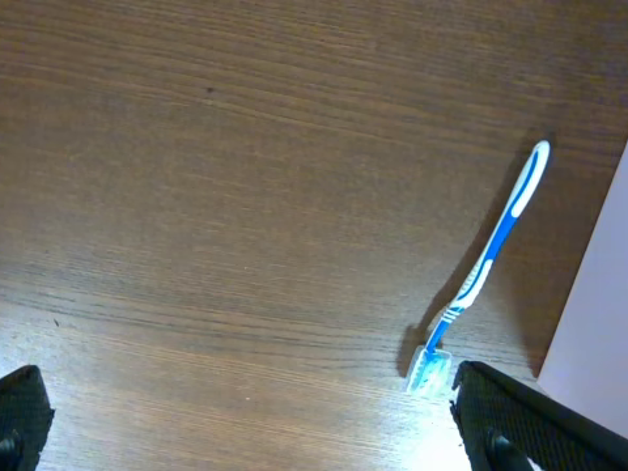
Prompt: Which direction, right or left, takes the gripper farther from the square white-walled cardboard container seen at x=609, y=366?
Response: left

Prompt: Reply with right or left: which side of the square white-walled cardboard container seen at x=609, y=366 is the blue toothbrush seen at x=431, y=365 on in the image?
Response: left

